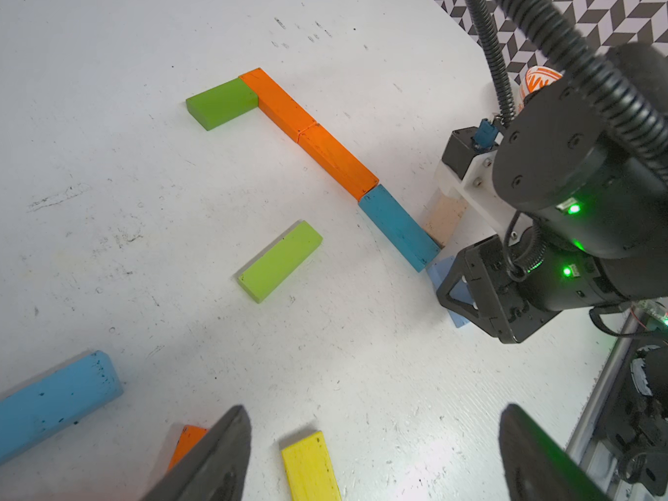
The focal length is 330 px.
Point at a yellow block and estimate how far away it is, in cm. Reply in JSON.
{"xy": [310, 475], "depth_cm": 21.2}
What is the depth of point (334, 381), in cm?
25.4
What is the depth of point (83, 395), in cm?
19.6
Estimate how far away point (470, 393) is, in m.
0.28
